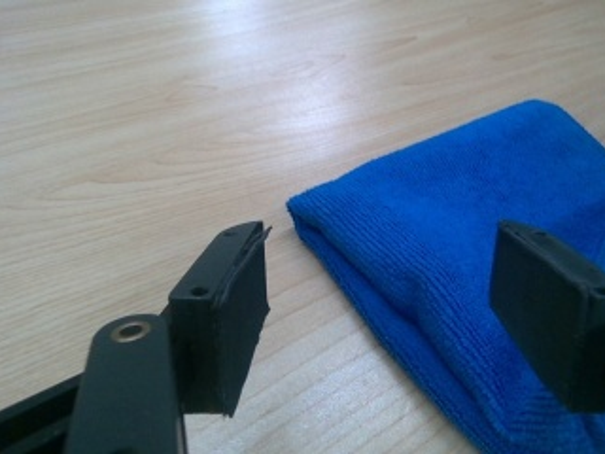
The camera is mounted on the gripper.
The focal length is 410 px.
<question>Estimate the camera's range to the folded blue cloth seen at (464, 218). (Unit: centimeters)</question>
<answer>17.7 centimeters</answer>
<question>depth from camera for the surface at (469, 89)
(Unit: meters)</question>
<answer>0.278 meters</answer>
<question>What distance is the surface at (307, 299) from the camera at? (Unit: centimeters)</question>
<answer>17.0 centimeters</answer>
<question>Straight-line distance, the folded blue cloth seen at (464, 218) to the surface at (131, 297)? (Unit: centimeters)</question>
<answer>14.3 centimeters</answer>
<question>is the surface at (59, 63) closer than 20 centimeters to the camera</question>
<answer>no</answer>
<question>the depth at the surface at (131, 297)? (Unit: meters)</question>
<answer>0.169 meters</answer>
